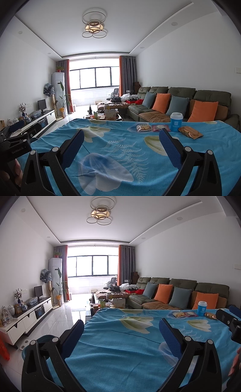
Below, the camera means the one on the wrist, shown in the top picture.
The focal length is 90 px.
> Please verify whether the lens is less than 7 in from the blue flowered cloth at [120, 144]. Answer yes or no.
no
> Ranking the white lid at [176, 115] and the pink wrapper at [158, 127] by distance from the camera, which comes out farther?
the pink wrapper
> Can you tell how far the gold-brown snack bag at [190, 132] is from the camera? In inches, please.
10.3 in
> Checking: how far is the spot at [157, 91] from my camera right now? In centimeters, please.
204.7 cm
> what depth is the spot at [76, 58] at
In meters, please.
3.156 m
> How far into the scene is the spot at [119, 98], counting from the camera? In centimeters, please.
303.8 cm
